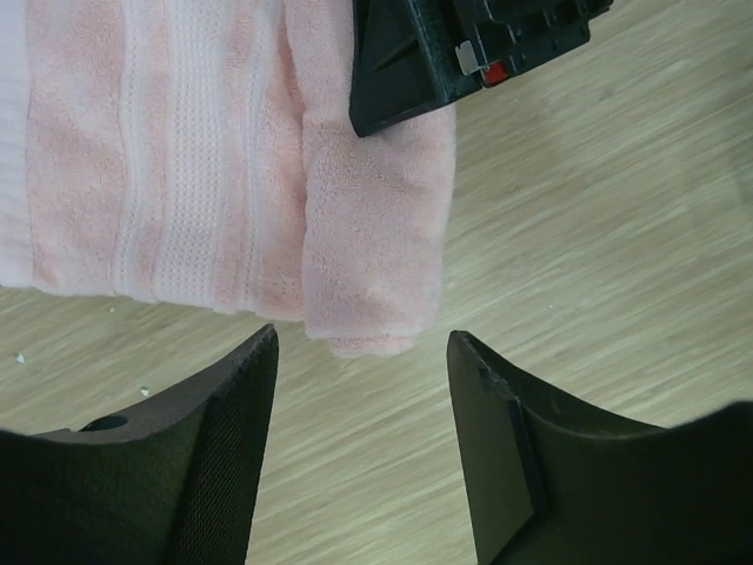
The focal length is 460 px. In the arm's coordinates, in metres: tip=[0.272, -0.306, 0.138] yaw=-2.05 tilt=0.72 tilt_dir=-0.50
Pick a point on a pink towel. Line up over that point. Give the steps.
Pink towel: at (186, 165)
Spot straight below the gripper: (366, 297)
Error right in the image ≈ -0.094 m
Error up in the image ≈ 0.065 m
Image right, in the arm's axes = (cos(yaw), sin(yaw)) = (cos(-2.05), sin(-2.05)) = (-0.461, -0.887)
Image up, in the arm's axes = (-sin(yaw), cos(yaw)) = (0.887, -0.461)
Move = error right × image right + error up × image up = -0.094 × (-0.461, -0.887) + 0.065 × (0.887, -0.461) = (0.101, 0.053) m
Goal = tip + move = (0.272, -0.306) + (0.101, 0.053) = (0.373, -0.253) m
Distance to move = √(0.101² + 0.053²) = 0.114 m
Lined up before the move (within 0.02 m)? 0.114 ≥ 0.02, so no
